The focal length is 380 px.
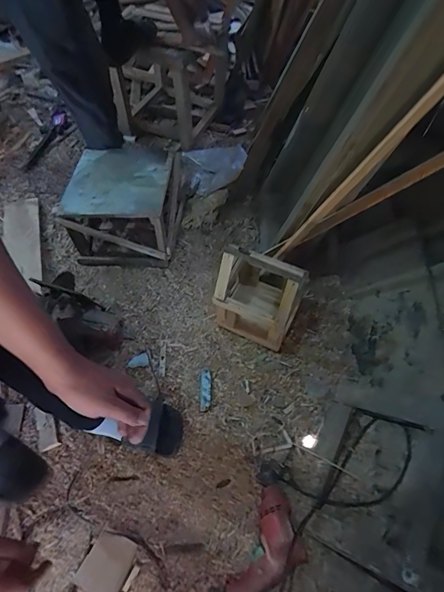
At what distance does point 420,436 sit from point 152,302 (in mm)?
799

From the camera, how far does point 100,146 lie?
123.6cm

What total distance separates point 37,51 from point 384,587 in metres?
1.432

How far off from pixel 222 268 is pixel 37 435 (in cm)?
64.5

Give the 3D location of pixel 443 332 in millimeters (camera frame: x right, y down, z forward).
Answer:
(560, 91, 955)

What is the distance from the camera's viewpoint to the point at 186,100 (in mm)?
1572

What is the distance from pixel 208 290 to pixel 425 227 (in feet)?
2.397

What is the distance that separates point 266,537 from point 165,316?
0.640 meters

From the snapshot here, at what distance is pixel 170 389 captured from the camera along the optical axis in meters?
1.021

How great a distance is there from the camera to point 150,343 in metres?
1.098

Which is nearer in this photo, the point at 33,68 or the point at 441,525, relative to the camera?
the point at 441,525

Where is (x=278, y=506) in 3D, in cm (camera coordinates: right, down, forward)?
(12.4, 45.9, 82.7)

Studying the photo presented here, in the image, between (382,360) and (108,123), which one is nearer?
(382,360)

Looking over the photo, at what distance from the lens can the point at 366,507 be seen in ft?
2.762

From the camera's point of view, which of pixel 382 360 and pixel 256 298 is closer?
pixel 382 360

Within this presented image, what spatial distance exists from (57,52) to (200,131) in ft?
2.704

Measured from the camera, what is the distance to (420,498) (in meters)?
0.803

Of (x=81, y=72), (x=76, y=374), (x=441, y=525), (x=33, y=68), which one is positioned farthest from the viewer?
(x=33, y=68)

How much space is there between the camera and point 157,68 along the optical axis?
174.2 cm

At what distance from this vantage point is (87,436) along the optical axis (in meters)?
0.969

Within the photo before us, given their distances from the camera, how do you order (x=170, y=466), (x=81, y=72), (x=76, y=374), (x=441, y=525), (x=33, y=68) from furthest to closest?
1. (x=33, y=68)
2. (x=81, y=72)
3. (x=170, y=466)
4. (x=441, y=525)
5. (x=76, y=374)

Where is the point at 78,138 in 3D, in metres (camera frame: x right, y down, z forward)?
(-0.629, -0.693, 1.661)

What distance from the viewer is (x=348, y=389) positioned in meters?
0.991
